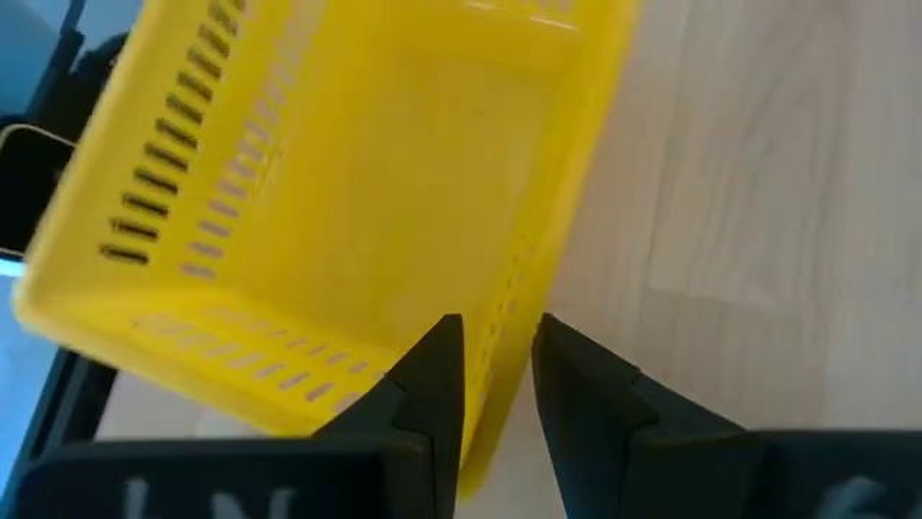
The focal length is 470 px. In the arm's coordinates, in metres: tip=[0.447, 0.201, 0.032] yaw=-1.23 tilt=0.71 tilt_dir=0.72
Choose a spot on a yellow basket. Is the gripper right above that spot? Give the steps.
Yellow basket: pixel (319, 195)
Spot straight below the gripper: (501, 339)
Gap right in the image ≈ -0.070 m
Gap up in the image ≈ 0.054 m
Image right, in the arm's axes = (cos(yaw), sin(yaw)) = (cos(-1.23), sin(-1.23)) = (0.334, -0.942)
Image up, in the arm's axes = (-sin(yaw), cos(yaw)) = (0.942, 0.334)
Move = gap right · image right + gap up · image up = -0.070 · (0.334, -0.942) + 0.054 · (0.942, 0.334) = (0.027, 0.084) m
Goal = tip + move = (0.447, 0.201) + (0.027, 0.084) = (0.474, 0.285) m
Distance to move = √(0.027² + 0.084²) = 0.088 m
Lined up (within 0.02 m)? 0.088 ≥ 0.02, so no
